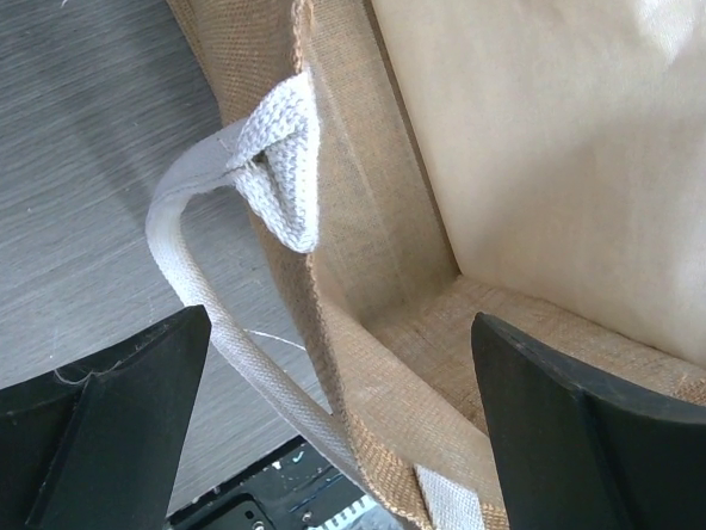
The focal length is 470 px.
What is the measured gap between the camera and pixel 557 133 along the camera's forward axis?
29.0 centimetres

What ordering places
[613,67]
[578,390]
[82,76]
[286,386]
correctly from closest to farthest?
[578,390], [286,386], [613,67], [82,76]

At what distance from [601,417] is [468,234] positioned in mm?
328

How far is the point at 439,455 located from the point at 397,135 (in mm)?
251

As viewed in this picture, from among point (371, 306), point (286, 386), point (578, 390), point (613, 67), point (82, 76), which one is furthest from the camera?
point (371, 306)

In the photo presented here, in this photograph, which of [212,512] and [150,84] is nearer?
[150,84]

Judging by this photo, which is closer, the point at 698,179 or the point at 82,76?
the point at 698,179

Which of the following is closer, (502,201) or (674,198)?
(674,198)

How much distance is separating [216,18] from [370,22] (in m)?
0.179

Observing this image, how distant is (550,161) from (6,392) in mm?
306

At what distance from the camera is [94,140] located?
290mm

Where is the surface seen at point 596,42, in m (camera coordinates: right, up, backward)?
(0.129, 0.117, -0.245)

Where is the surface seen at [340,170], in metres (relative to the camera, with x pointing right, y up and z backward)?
(-0.010, 0.072, -0.356)

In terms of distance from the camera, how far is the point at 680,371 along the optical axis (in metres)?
0.248

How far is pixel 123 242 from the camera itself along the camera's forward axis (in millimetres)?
315

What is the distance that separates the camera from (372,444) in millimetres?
162

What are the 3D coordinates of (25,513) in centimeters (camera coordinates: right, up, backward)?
(-4.8, -3.6, -6.7)

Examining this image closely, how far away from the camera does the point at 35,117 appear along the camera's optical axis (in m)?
0.274

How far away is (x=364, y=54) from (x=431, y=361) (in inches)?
9.10

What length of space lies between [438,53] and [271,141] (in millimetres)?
264

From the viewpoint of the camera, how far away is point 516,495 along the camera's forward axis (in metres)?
0.111

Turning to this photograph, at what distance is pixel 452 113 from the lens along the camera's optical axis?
0.335m

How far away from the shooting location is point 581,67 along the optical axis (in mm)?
259
